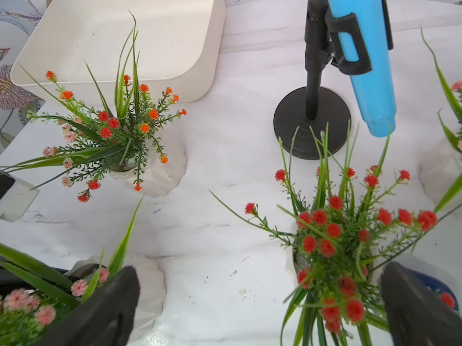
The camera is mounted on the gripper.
1. Suppose a hand presses on the camera-view right side of the mic @ <355, 32> and shoves it sideways; will the mic @ <355, 32> go away from the gripper or toward the gripper?
toward the gripper
2. When adding a border on one side to centre the mic @ <355, 32>, which side gets the border, right or left?
right
